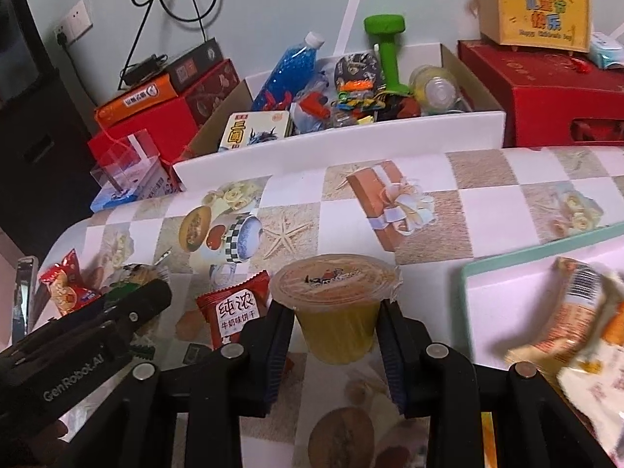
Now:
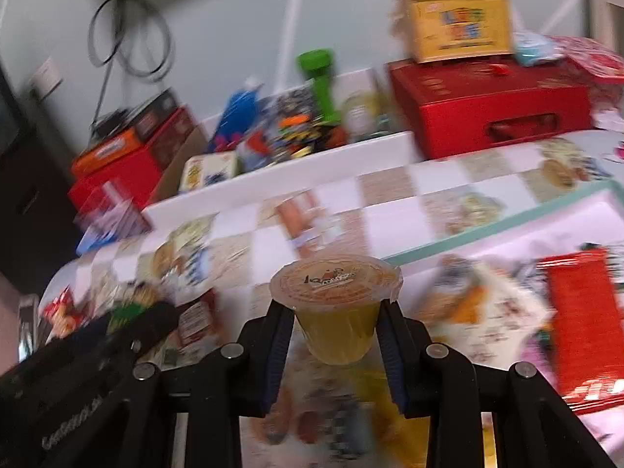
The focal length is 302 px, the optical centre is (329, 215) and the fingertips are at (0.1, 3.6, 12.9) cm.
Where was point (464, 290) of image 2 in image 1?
[605, 303]
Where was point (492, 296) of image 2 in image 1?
out of view
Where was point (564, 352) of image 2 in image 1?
out of view
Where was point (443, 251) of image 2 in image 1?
[558, 253]
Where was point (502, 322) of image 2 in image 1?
out of view
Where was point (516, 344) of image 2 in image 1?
out of view
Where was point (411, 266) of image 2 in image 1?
[525, 266]
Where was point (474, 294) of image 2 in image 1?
out of view
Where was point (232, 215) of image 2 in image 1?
[285, 181]
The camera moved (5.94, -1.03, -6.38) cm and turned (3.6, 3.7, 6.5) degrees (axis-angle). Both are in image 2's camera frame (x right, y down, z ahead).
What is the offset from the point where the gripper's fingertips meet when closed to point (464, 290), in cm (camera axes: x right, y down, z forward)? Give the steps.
In image 1: (605, 303)
Lens distortion: too large to triangulate
Depth by eye ≈ 18.3 cm
Right of the camera ≈ 9.0 cm
Down from the camera ≈ 5.0 cm
From the fingertips = (right, down, depth) - fingertips = (9.0, 5.0, 18.3) - (0.1, 3.6, 12.9) = (8.9, 1.4, 5.4) cm
Would the fingertips close on that exact spot? no
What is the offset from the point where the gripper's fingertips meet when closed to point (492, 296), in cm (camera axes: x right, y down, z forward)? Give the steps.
In image 1: out of view, so can't triangulate
Depth by eye ≈ 15.7 cm
Right of the camera ≈ 9.8 cm
Down from the camera ≈ 4.9 cm
From the fingertips = (right, down, depth) - fingertips = (9.8, 4.9, 15.7) - (0.1, 3.6, 12.9) = (9.7, 1.3, 2.8) cm
Would the fingertips close on that exact spot? no
